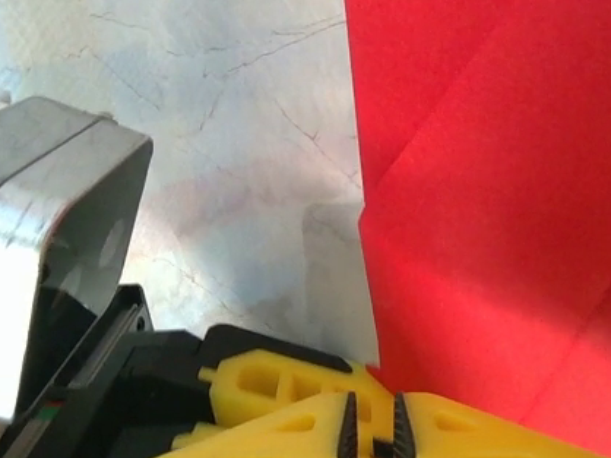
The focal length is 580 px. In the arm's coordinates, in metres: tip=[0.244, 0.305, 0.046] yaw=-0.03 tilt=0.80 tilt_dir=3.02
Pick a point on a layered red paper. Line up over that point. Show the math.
Layered red paper: pixel (598, 120)
Going straight down, the gripper lands at: (493, 334)
Offset right in the image ≈ 0.016 m
Offset up in the image ≈ 0.046 m
Image right, in the arm's axes = (cos(yaw), sin(yaw)) = (cos(-0.03), sin(-0.03)) = (1.000, -0.030)
Image up, in the arm's axes = (-sin(yaw), cos(yaw)) = (0.030, 1.000)
Move = offset right * image right + offset up * image up = 0.016 * (1.000, -0.030) + 0.046 * (0.030, 1.000) = (0.017, 0.046) m
Goal = tip + move = (0.244, 0.305) + (0.017, 0.046) = (0.261, 0.351) m
Distance to move = sqrt(0.017^2 + 0.046^2) = 0.049 m
Lined up to begin with (within 0.02 m)? 0.049 >= 0.02, so no
